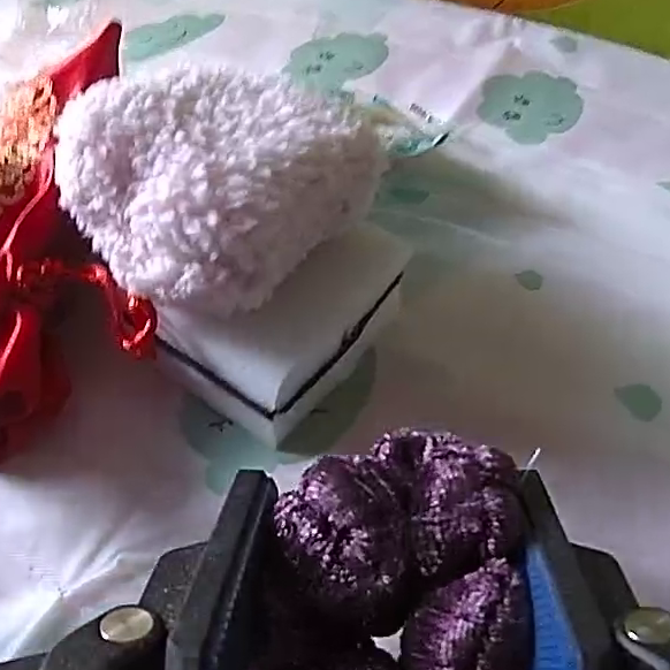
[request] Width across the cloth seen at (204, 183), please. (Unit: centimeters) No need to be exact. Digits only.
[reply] 7
